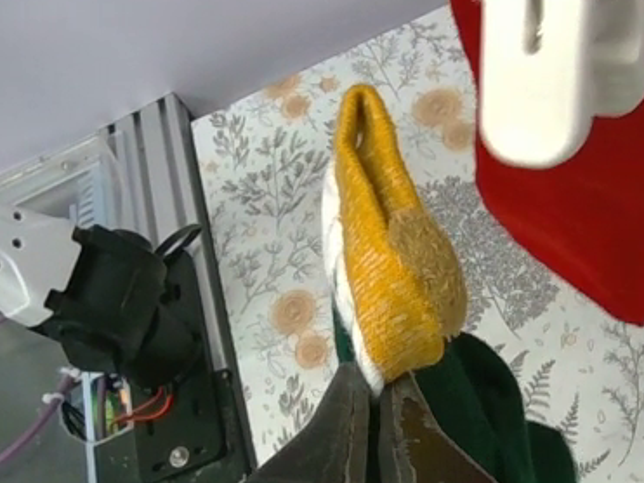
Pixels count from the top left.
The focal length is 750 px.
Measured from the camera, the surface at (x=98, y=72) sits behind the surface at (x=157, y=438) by 19.4 centimetres.
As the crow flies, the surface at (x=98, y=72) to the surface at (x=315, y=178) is 26.2 centimetres.
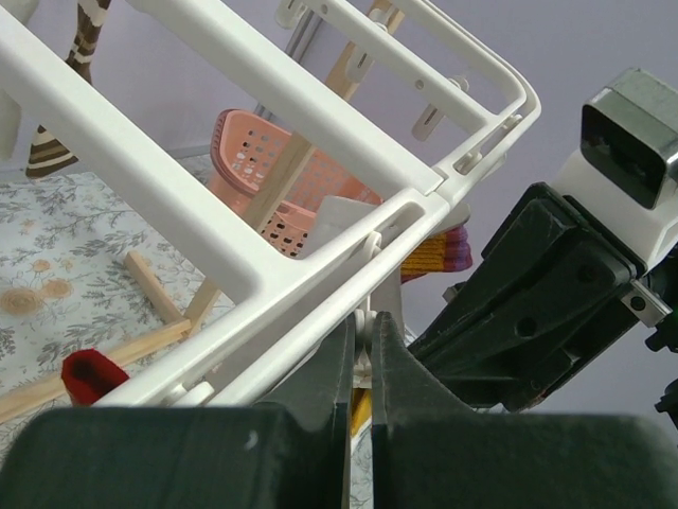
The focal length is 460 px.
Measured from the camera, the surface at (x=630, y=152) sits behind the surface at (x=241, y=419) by 12.7 centimetres.
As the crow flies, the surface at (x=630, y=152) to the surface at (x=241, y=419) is 17.9 centimetres.
